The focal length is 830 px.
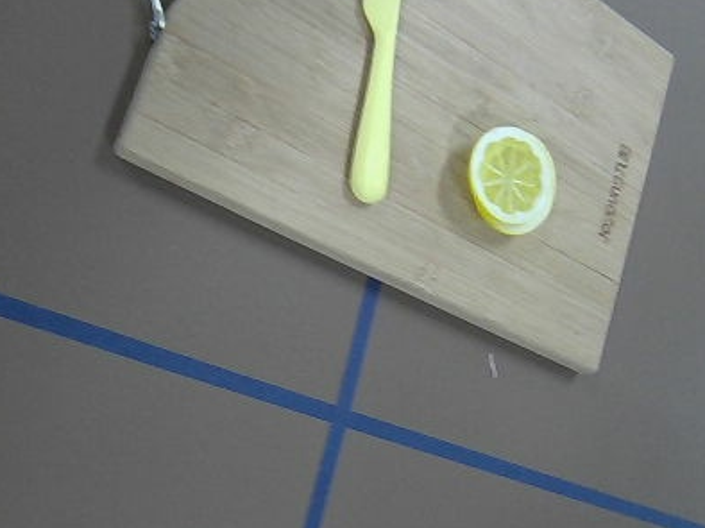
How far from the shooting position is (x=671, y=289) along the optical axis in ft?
1.981

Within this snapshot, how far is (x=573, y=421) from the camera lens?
548 millimetres

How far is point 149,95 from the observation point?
415 mm

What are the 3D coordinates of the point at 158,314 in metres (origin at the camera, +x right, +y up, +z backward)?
(-0.099, -0.026, -0.423)

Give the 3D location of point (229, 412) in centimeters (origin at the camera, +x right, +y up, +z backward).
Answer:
(-6.5, -7.8, -43.5)

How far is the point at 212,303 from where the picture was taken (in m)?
0.437

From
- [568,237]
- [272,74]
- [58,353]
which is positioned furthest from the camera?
[568,237]

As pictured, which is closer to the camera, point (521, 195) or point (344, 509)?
point (344, 509)

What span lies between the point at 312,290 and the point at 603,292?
0.679ft

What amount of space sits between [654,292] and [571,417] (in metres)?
0.117

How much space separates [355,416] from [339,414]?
1.0cm

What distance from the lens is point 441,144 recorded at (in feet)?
1.629

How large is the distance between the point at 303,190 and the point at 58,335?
0.479 ft

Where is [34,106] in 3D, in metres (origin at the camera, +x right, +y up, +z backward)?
(-0.151, 0.075, -0.404)

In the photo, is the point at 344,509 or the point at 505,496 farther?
the point at 505,496

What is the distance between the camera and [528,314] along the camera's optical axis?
51.9 cm

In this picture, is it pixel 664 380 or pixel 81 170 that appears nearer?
pixel 81 170

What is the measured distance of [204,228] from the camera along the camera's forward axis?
0.439 meters

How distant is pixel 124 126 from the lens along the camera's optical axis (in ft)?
1.344

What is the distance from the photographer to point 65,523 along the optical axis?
391 millimetres

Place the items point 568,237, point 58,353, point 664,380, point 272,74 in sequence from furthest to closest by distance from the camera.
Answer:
point 664,380
point 568,237
point 272,74
point 58,353

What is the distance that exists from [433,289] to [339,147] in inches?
3.86

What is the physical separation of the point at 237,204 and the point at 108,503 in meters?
0.163
